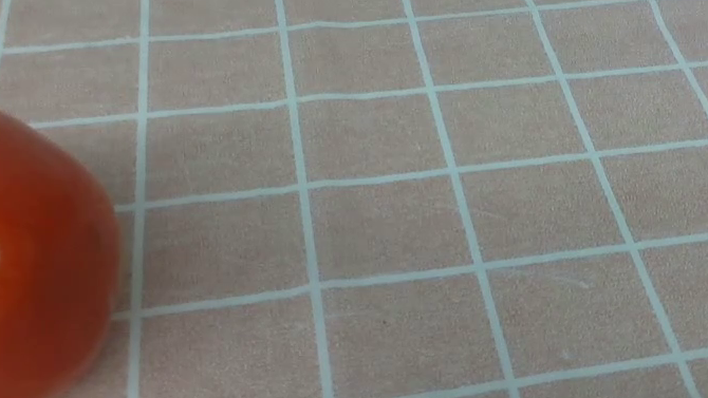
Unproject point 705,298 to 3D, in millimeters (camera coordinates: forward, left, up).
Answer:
(255, -96, -28)

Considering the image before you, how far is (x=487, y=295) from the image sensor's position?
26.0 cm

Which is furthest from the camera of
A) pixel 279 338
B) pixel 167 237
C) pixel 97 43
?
pixel 97 43

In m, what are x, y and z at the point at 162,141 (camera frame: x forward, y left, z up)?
(0.304, 0.058, 0.018)

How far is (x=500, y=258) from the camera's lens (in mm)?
268

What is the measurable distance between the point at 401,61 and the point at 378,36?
1.5 cm

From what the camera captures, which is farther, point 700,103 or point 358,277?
point 700,103

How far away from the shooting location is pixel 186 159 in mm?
298

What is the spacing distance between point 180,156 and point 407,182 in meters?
0.07

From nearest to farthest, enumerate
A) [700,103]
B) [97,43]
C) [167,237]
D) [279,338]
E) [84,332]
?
[84,332] → [279,338] → [167,237] → [700,103] → [97,43]

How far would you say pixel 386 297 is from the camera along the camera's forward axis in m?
0.26

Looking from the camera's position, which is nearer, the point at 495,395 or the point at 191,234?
the point at 495,395

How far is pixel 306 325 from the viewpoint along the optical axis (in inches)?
10.09

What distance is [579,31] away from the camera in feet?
1.10

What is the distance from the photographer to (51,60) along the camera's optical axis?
0.33 metres

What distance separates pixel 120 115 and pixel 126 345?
0.09 meters

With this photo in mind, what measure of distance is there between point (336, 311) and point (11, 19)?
0.556 ft

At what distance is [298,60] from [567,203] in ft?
0.35

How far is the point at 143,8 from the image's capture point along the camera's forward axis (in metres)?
0.35

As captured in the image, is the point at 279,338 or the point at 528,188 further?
the point at 528,188

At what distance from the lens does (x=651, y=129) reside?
0.30 meters

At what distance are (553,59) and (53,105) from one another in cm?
16.3

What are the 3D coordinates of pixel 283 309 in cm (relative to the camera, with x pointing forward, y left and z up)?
(26.0, 1.8, -2.9)
